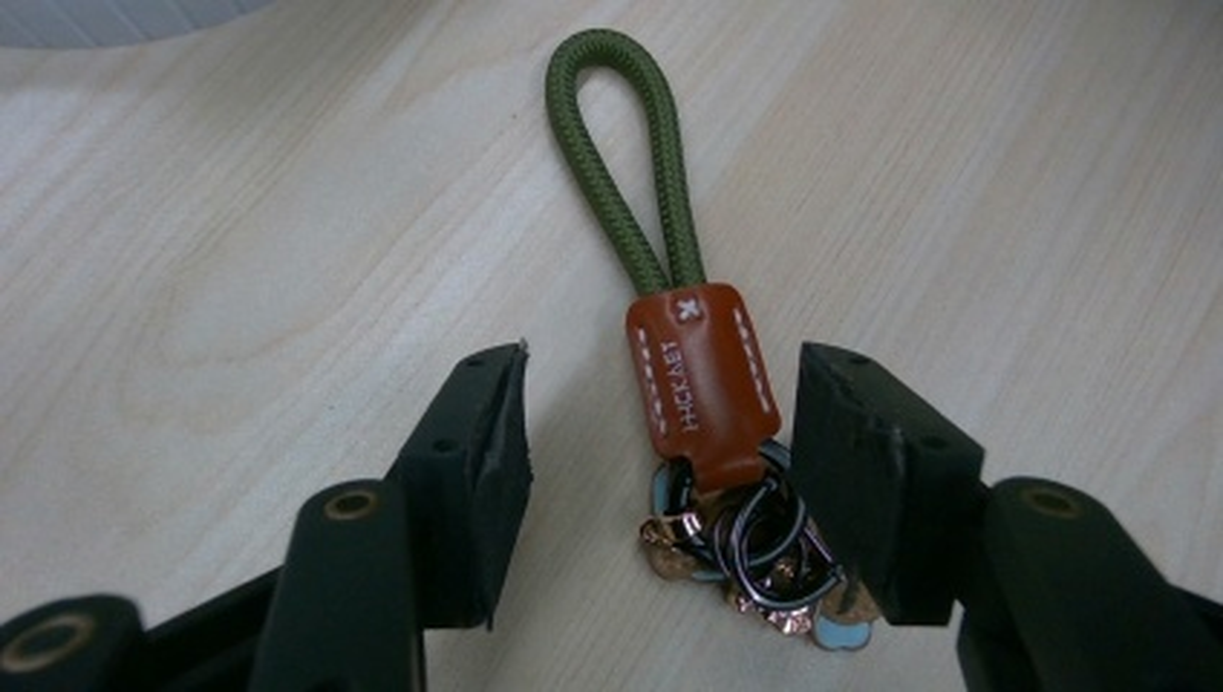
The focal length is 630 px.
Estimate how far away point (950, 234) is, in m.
0.15
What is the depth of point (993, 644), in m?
0.06
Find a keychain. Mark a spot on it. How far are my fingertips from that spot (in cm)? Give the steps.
Where the fingertips would meet: pixel (664, 387), depth ≈ 11.4 cm
Keychain: pixel (728, 531), depth ≈ 12.2 cm
Ahead = object depth - fingertip depth = 12.2 - 11.4 = 0.8 cm
Right of the fingertips ≈ 1.3 cm
Down from the fingertips ≈ 2.9 cm
Straight-line distance = √(ahead² + right² + down²) = √(0.8² + 1.3² + 2.9²) = 3.3 cm
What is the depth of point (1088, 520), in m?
0.06
